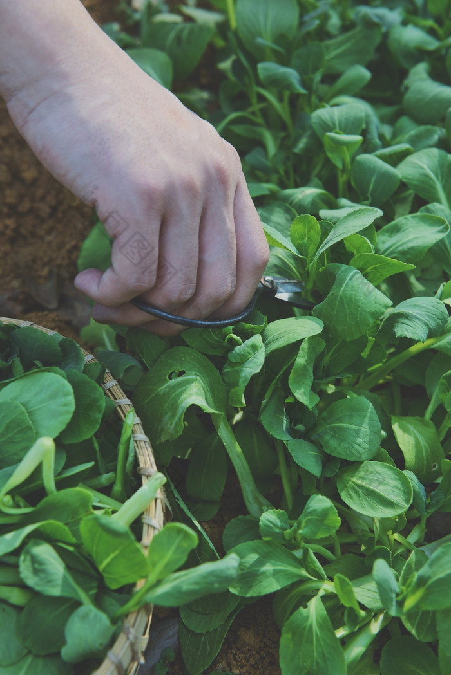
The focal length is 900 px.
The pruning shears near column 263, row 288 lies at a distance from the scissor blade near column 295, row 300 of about 27 mm.
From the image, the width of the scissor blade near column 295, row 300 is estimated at 11 mm.
